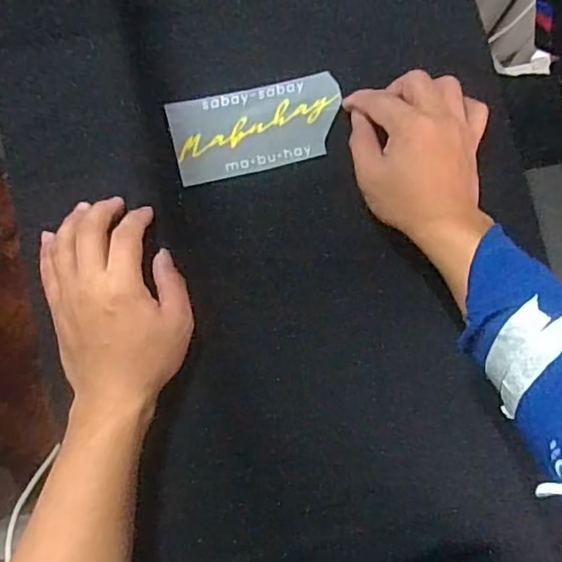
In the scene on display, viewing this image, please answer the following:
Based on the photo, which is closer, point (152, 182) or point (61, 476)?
point (61, 476)

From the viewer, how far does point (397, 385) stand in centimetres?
46.2

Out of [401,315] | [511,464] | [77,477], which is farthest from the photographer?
[401,315]

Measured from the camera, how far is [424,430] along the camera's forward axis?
45.0 cm

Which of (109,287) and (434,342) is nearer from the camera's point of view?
(109,287)

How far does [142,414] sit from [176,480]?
7.3 cm

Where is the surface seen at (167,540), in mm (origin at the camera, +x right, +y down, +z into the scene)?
(-85, 194, 426)

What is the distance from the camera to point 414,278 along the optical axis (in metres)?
0.463

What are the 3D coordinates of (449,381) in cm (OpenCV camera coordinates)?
(13.4, 8.1, 45.0)

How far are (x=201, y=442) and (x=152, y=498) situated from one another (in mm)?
54

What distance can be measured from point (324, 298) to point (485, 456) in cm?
17.5

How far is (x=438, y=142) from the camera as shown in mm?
407

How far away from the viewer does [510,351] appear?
0.351m

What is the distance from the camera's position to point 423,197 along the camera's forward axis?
0.406 meters

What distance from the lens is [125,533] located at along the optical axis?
37.0cm

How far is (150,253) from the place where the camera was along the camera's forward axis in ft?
1.489

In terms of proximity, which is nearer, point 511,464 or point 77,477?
point 77,477

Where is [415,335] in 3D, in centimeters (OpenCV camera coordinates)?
(10.9, 4.5, 46.2)

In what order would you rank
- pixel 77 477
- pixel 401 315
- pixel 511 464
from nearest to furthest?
pixel 77 477 → pixel 511 464 → pixel 401 315

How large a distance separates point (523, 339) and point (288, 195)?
0.719ft

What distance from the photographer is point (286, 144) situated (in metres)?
0.479

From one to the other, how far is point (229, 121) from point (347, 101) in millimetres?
96
